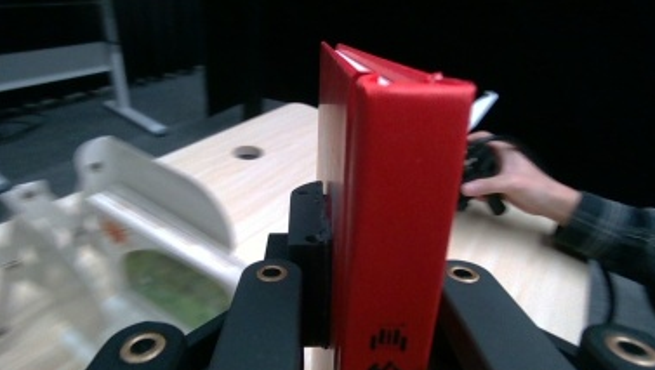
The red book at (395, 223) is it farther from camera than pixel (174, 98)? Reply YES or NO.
NO
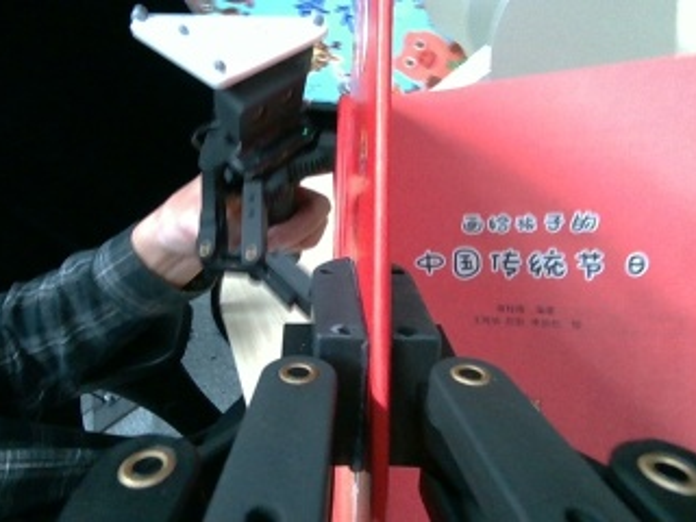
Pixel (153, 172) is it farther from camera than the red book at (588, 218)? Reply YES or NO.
YES
